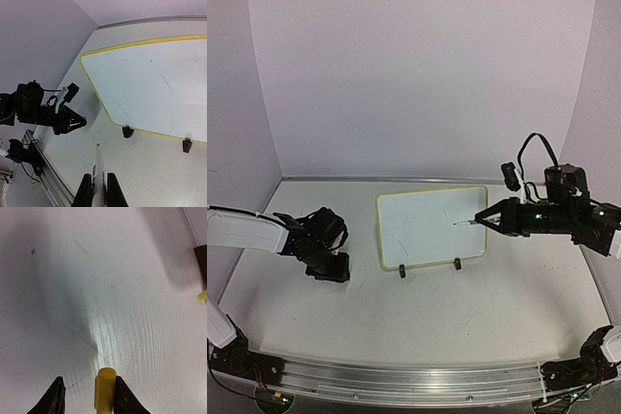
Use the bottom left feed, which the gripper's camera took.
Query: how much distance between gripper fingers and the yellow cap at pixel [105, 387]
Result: 18 mm.
